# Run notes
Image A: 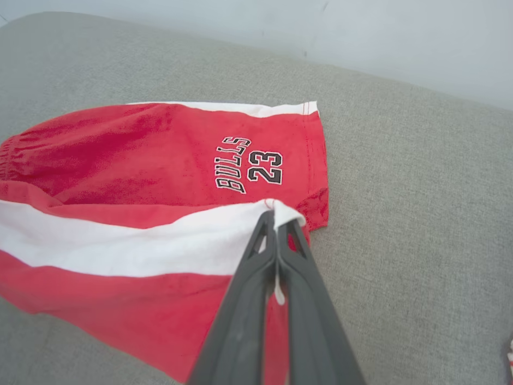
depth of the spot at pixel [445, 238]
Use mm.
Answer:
207
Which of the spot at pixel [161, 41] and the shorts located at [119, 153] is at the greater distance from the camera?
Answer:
spot at pixel [161, 41]
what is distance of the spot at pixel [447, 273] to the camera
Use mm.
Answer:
193
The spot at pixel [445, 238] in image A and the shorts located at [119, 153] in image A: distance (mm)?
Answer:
316
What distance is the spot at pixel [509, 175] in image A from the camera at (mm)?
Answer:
235
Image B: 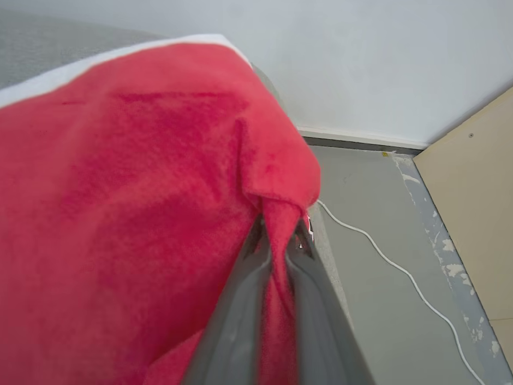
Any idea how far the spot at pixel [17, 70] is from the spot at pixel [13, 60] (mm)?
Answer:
14
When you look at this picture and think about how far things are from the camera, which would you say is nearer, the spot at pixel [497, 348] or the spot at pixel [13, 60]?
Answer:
spot at pixel [13, 60]
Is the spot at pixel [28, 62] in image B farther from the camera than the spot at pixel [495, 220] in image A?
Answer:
yes
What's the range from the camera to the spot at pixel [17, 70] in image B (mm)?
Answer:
245
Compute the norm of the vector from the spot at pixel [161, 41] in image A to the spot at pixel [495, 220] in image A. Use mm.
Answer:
468
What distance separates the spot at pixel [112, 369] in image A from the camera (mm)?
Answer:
198
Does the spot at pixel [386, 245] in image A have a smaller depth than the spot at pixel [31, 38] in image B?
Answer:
yes
